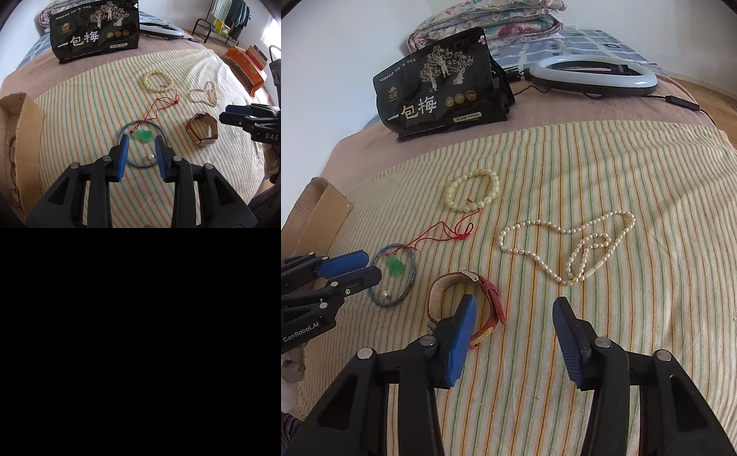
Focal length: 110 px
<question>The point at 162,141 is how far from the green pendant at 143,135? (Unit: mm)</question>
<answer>~51 mm</answer>
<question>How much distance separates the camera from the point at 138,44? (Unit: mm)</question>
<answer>~288 mm</answer>
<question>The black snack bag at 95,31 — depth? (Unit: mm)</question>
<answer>~198 mm</answer>
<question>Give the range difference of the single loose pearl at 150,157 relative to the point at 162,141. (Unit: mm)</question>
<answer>~34 mm</answer>
